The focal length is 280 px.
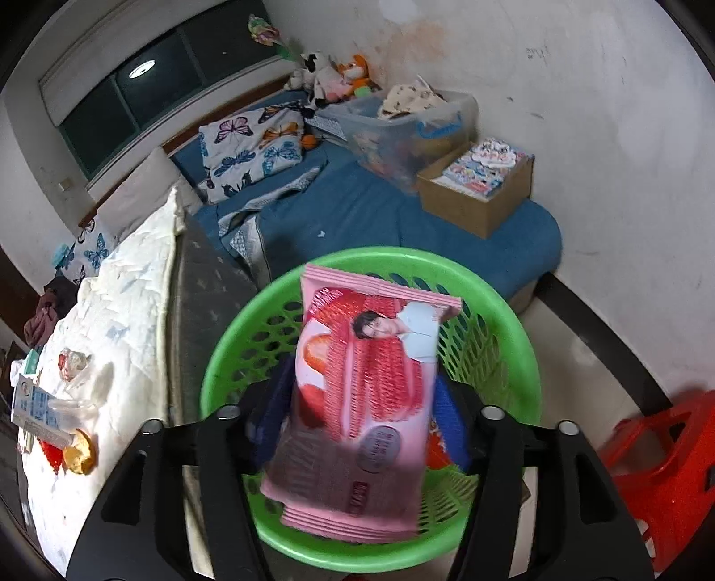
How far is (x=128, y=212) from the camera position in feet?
3.65

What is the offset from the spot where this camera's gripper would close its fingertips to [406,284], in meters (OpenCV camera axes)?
(0.044, -0.041, 0.135)

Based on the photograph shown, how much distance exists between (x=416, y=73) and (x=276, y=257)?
800 mm

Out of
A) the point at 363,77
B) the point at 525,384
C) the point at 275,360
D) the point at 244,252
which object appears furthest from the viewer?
the point at 363,77

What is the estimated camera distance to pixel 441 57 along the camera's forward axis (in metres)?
0.60

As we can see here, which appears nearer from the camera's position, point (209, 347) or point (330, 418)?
point (330, 418)

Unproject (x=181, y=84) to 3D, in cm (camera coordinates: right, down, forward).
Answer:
(-146.2, -167.1, 141.3)

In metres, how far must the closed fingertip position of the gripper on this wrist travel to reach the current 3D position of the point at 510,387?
0.12

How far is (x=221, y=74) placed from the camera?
1.52 m

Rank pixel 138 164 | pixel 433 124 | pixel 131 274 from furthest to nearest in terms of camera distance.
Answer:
pixel 138 164 → pixel 433 124 → pixel 131 274

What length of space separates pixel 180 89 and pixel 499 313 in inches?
102.47

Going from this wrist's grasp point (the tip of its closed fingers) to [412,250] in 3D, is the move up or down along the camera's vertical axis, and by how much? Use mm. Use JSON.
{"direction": "up", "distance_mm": 71}

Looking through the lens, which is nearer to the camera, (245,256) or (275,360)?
(275,360)

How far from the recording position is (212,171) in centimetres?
125.2

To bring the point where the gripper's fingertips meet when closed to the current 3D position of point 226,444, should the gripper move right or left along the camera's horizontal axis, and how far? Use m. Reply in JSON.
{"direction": "left", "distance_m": 0.036}

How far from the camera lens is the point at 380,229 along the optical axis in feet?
2.32

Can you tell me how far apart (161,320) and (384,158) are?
71.7cm

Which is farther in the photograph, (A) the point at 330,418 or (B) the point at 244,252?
(B) the point at 244,252

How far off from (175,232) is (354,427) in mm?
427

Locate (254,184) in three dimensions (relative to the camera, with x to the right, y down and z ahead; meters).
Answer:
(-0.520, -0.514, 1.229)

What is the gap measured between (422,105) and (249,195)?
34.62 inches

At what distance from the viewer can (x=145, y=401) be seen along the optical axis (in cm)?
17.9

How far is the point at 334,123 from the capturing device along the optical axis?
111.2 cm

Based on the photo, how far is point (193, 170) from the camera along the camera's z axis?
1.27 meters

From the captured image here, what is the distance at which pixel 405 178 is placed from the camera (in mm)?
746

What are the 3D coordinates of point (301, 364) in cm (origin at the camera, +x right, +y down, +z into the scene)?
(-2.3, 2.9, 10.2)

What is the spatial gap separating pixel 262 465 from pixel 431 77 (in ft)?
3.33
